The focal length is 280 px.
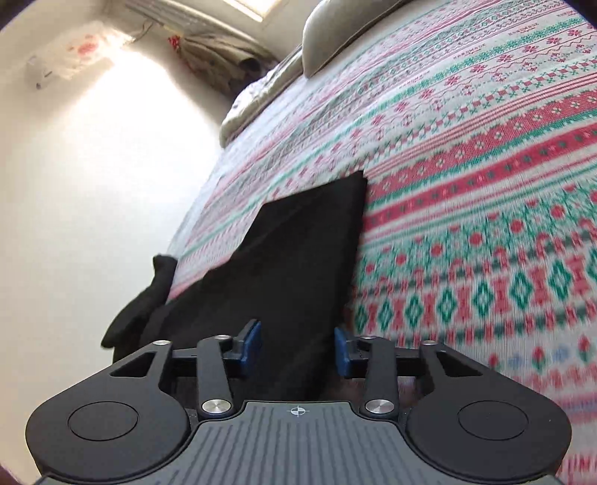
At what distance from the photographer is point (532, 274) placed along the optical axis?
0.08 meters

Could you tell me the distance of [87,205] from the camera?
1.24 m

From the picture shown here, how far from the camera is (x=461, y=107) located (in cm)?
15.1

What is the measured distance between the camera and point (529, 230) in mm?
87

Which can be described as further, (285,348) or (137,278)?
(137,278)

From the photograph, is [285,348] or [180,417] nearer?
[180,417]

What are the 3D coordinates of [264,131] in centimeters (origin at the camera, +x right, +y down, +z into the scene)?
(-10.2, -35.6, 71.9)

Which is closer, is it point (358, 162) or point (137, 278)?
point (358, 162)

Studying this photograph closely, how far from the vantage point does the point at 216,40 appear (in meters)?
1.70

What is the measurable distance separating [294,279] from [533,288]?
0.431ft

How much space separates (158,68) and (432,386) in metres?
2.67

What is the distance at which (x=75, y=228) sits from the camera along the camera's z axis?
1172 mm

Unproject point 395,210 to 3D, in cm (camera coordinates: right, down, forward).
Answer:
(5.8, -2.9, 16.1)

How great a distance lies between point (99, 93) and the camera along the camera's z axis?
1.38 metres

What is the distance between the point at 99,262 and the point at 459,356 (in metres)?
1.62

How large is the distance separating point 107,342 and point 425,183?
74.8cm

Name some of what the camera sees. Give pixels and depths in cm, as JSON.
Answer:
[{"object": "pants", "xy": [291, 261], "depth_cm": 18.3}]

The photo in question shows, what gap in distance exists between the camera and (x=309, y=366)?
12.7 centimetres
